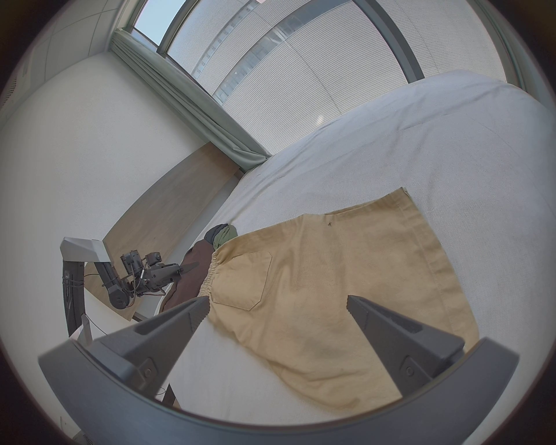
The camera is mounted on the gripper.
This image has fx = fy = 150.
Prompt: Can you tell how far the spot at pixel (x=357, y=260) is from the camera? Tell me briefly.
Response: Its depth is about 0.189 meters.

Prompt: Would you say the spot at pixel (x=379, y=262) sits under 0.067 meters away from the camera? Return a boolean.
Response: False

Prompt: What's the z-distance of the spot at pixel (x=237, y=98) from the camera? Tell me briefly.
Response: 0.975 meters, roughly.

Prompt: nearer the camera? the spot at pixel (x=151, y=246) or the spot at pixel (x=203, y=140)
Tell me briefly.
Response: Should be the spot at pixel (x=151, y=246).

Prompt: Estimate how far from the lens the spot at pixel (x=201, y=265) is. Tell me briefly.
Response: The depth is 0.488 meters.

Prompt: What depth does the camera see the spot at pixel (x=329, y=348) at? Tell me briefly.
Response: It's roughly 0.135 meters from the lens.

